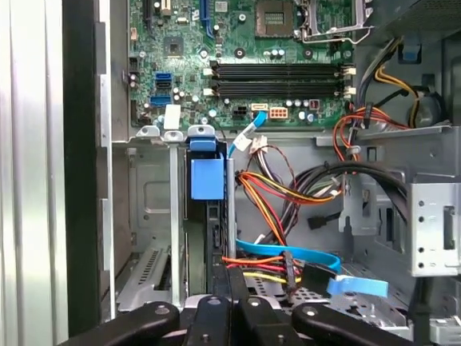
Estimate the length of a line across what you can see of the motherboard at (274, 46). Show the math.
Real size ≈ 24.4 cm
Edge pixels: (130, 46), (352, 46)
Apparent size = 352 − 130 = 222 px
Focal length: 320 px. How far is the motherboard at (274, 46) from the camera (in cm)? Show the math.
Distance = focal length × real size ÷ apparent size = 320 × 24.4 ÷ 222 = 35.2 cm
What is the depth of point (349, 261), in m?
0.35
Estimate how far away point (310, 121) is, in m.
0.34
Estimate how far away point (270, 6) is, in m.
0.34
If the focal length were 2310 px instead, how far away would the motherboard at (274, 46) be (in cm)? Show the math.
Distance = focal length × real size ÷ apparent size = 2310 × 24.4 ÷ 222 = 253.9 cm
